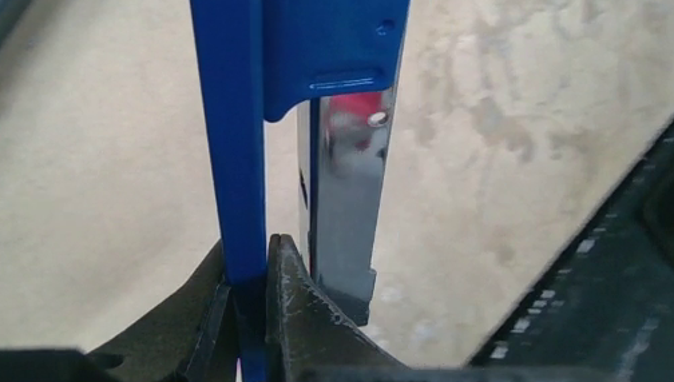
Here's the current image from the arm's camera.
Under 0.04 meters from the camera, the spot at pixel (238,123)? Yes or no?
no
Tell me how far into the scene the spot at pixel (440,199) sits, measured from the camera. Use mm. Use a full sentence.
The spot at pixel (440,199) has a depth from the camera of 307 millimeters.
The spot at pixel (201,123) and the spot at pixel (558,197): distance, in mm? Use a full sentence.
The actual distance between the spot at pixel (201,123) and the spot at pixel (558,197) is close to 215 millimeters.
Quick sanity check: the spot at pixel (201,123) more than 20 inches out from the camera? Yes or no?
no
